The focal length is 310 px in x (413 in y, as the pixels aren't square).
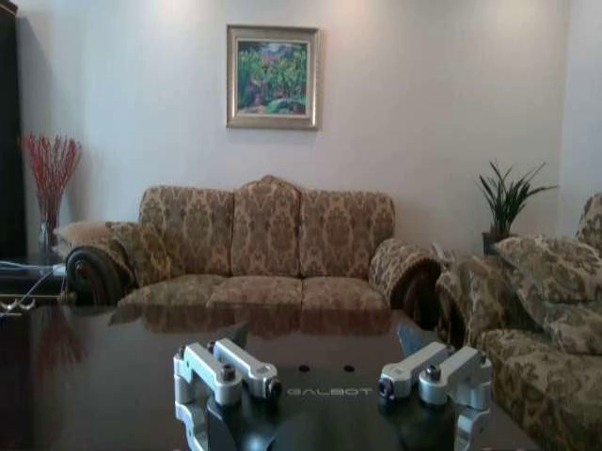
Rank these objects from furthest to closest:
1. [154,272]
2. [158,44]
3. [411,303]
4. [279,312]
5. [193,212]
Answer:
[158,44] → [193,212] → [154,272] → [411,303] → [279,312]

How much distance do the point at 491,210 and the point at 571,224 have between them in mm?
648

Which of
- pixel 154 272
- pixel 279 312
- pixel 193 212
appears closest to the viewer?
pixel 279 312

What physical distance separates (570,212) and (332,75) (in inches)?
90.06

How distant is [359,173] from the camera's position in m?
2.713

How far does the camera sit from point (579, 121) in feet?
8.485

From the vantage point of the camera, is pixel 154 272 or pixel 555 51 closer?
pixel 154 272

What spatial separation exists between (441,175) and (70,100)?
10.859 feet

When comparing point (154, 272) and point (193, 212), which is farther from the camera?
point (193, 212)

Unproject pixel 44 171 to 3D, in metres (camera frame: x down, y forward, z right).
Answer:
(-0.362, 2.493, -2.115)

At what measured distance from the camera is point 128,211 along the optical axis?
8.807 feet

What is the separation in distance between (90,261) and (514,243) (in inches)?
92.39

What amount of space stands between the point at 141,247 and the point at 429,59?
257.9 centimetres

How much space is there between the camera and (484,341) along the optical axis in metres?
1.379

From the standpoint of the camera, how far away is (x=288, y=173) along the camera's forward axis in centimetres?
271.1

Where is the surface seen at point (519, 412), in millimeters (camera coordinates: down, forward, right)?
(518, 1142, 820)

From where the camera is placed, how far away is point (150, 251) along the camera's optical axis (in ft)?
6.717

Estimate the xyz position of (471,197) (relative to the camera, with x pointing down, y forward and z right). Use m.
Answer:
(-0.220, 2.737, 1.520)

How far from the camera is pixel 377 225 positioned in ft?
7.845

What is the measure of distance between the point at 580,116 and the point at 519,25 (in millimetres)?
780

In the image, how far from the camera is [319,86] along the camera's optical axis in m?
2.675

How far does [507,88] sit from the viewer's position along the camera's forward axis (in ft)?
8.873

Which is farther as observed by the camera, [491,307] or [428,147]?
[428,147]
